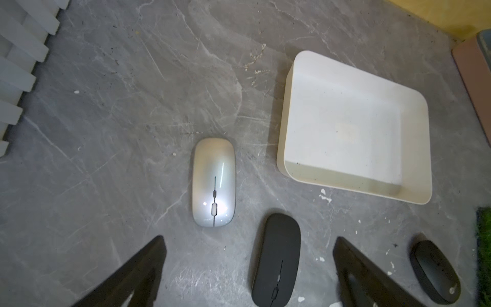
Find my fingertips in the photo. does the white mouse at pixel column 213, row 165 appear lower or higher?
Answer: higher
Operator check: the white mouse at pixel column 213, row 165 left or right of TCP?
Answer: left
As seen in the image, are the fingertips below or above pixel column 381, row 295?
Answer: above
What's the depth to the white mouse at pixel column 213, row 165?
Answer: ~8.7 inches
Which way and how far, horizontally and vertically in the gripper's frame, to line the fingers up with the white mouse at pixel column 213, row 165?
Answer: left 1.6 inches / down 1.2 inches
